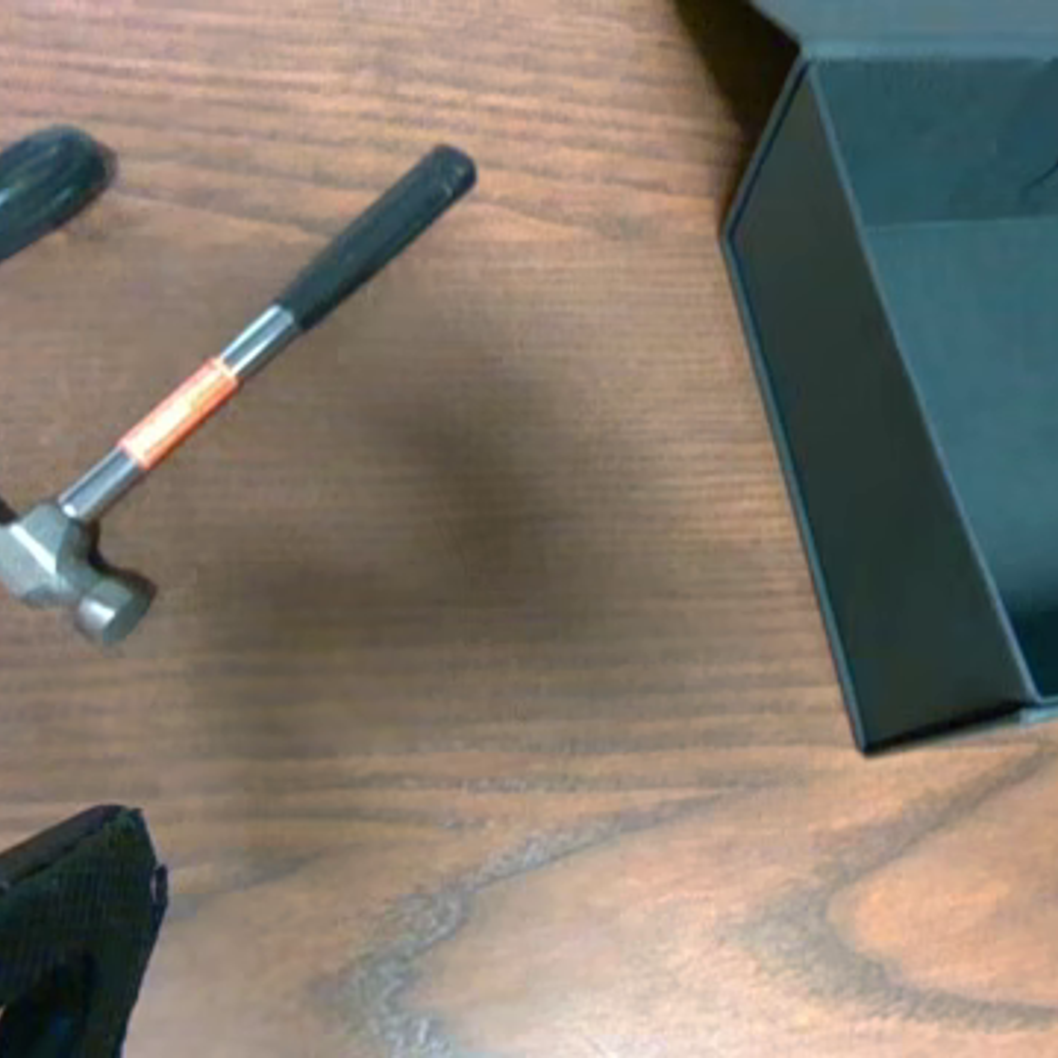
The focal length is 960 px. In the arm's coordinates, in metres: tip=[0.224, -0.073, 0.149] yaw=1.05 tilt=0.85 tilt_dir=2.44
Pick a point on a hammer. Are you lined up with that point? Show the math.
Hammer: pixel (36, 548)
Where the gripper would land, going straight down: (489, 893)
Error right in the picture ≈ -0.119 m
Error up in the picture ≈ 0.078 m
Picture right, in the arm's axes = (cos(yaw), sin(yaw)) = (cos(1.05), sin(1.05)) = (0.498, 0.867)
Picture up, in the arm's axes = (-sin(yaw), cos(yaw)) = (-0.867, 0.498)
Move = error right × picture right + error up × picture up = -0.119 × (0.498, 0.867) + 0.078 × (-0.867, 0.498) = (-0.127, -0.064) m
Goal = tip + move = (0.224, -0.073) + (-0.127, -0.064) = (0.097, -0.137) m
Length of the move = √((-0.127)² + (-0.064)²) = 0.142 m
Lined up (within 0.02 m)? 0.142 ≥ 0.02, so no
